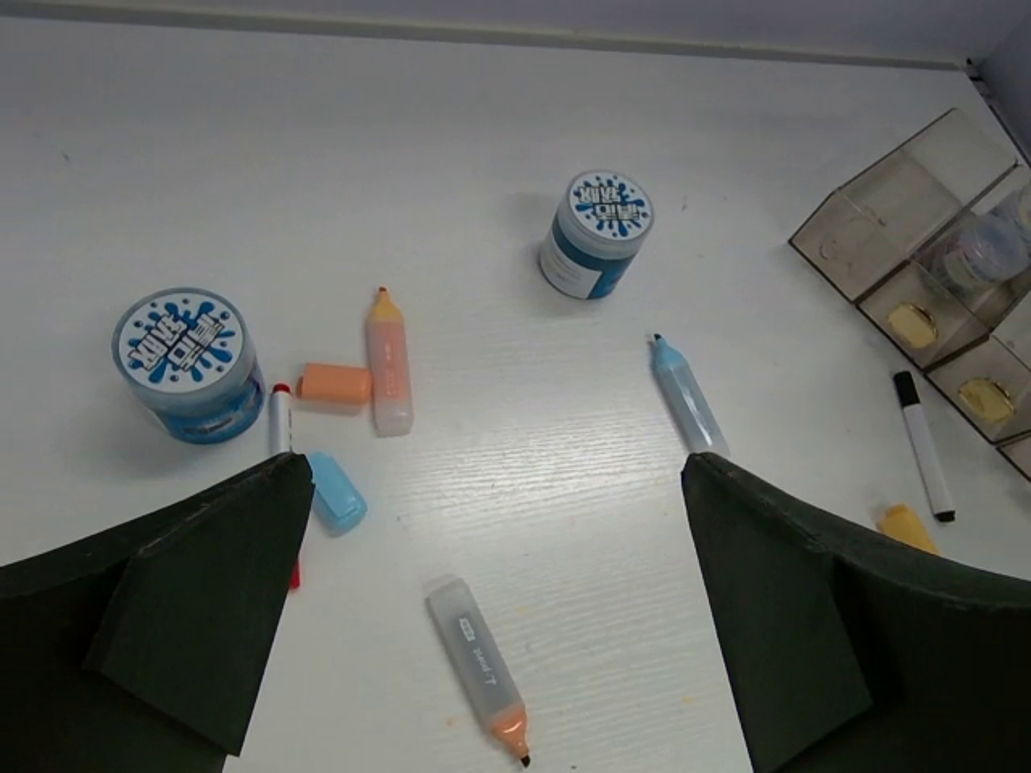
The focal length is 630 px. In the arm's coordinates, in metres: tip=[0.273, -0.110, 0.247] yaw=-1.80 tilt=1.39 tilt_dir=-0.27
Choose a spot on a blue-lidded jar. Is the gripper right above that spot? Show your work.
Blue-lidded jar: pixel (596, 234)
Spot straight below the gripper: (417, 617)
Error right in the image ≈ 0.095 m
Error up in the image ≈ 0.231 m
Image right, in the arm's axes = (cos(yaw), sin(yaw)) = (cos(-1.80), sin(-1.80)) = (-0.227, -0.974)
Image up, in the arm's axes = (-sin(yaw), cos(yaw)) = (0.974, -0.227)
Move = error right × image right + error up × image up = 0.095 × (-0.227, -0.974) + 0.231 × (0.974, -0.227) = (0.203, -0.145) m
New position = tip + move = (0.273, -0.110) + (0.203, -0.145) = (0.476, -0.255) m
Distance to move = √(0.203² + (-0.145)²) = 0.249 m
Lined up (within 0.02 m)? 0.249 ≥ 0.02, so no
